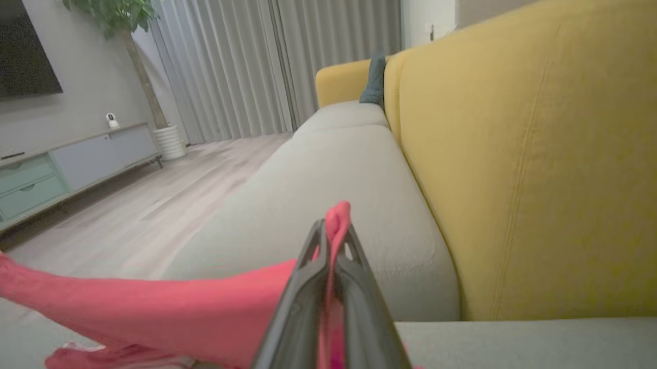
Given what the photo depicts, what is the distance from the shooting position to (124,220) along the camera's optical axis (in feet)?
5.513

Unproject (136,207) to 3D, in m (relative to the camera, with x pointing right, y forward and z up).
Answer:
(-1.374, 1.896, -0.163)

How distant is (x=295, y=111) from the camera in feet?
11.866

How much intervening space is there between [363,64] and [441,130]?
86.09 inches

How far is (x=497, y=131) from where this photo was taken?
12.60 inches

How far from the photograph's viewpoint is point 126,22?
2.723 metres

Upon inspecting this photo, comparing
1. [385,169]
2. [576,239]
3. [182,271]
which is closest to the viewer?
[576,239]

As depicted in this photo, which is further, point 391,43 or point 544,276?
point 391,43

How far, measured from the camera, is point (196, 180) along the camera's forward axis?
2.279m

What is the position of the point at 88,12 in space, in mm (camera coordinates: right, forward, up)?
(-2284, 2558, 1647)

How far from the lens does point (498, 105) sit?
31.9cm

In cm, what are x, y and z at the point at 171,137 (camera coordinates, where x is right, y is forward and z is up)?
(-180.4, 310.8, 53.5)

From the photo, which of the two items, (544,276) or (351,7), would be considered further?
(351,7)

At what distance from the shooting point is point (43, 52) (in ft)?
6.881

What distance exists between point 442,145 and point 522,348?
38.7cm

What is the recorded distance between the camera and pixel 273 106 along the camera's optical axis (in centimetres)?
361.7

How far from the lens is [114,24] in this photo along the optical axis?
2690 mm

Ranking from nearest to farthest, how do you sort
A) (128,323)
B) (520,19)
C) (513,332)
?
(128,323), (513,332), (520,19)

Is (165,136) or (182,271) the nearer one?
(182,271)

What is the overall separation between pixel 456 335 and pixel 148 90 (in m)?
3.660

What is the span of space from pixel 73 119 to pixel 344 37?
2848 millimetres

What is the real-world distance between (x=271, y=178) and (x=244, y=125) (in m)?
3.192

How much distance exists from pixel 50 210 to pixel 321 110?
238.7cm
